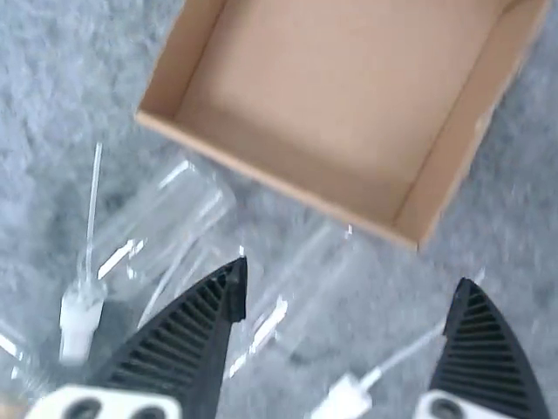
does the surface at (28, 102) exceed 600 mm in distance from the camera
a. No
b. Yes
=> a
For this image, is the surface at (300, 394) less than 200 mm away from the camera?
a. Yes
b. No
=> b
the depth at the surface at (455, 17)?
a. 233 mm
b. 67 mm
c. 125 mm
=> a
